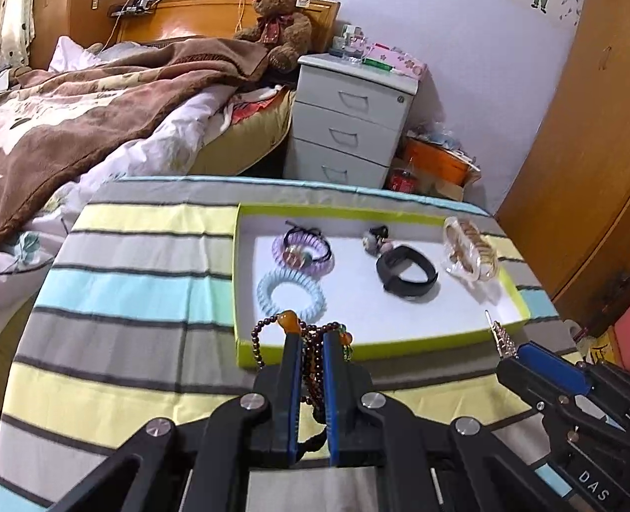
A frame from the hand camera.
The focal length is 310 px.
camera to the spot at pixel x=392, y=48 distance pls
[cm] 111.9 cm
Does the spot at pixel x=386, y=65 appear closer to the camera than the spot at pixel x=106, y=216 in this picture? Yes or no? No
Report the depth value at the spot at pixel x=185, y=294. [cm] 23.4 cm
